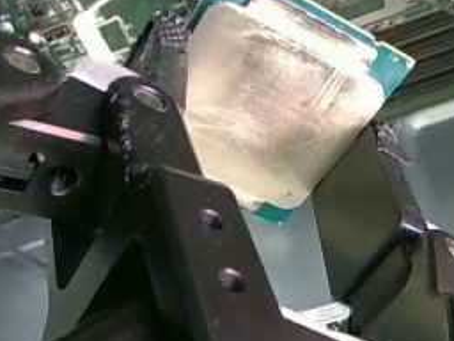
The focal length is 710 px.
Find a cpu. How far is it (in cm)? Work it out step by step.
Location: (284, 91)
Endpoints: (186, 50), (348, 143)
Apparent size = sqrt((348 - 186)^2 + (143 - 50)^2) = 187 px
Physical size: about 4.0 cm
Distance from the camera = focal length * physical size / apparent size = 710 * 4.0 / 187 = 15.2 cm
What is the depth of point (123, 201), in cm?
9.5
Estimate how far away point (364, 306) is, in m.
0.124
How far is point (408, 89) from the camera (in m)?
0.328
